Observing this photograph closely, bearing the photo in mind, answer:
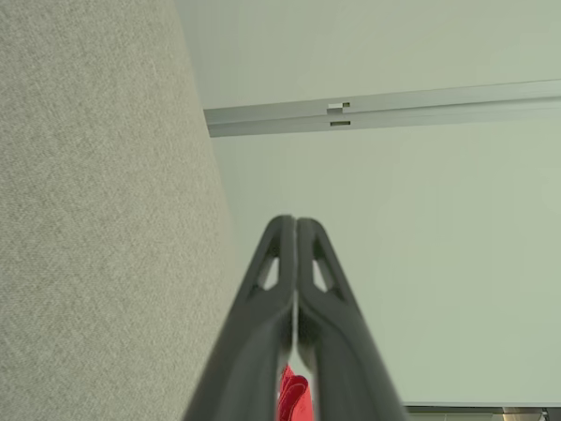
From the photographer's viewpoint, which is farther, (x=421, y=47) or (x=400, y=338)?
(x=400, y=338)

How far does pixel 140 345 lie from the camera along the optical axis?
0.250 metres

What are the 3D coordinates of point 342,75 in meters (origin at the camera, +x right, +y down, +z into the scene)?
(0.094, -0.208, 0.704)

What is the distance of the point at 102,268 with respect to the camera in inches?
8.47

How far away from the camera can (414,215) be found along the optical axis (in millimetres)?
879

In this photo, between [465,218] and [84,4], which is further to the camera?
[465,218]

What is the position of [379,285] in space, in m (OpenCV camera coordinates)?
(0.217, 0.164, 1.012)

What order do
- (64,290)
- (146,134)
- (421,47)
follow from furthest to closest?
1. (421,47)
2. (146,134)
3. (64,290)

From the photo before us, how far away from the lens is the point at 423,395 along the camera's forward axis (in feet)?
4.191

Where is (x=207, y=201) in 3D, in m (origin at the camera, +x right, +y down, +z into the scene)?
(-0.059, -0.008, 0.367)

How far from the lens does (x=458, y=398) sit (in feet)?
4.170

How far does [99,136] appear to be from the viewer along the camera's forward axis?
8.52 inches

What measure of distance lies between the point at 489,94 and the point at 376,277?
45.0cm

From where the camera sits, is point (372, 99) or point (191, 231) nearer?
point (191, 231)

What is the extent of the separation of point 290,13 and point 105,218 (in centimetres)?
52.5

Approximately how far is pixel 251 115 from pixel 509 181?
1.543 feet

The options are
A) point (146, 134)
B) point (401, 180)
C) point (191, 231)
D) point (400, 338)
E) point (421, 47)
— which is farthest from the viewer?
point (400, 338)

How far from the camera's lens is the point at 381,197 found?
0.859m

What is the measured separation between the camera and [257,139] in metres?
0.799

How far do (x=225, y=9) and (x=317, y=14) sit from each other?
133mm

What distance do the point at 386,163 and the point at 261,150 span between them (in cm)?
22.1

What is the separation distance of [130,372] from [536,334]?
1106mm

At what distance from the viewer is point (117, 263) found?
22.8 cm
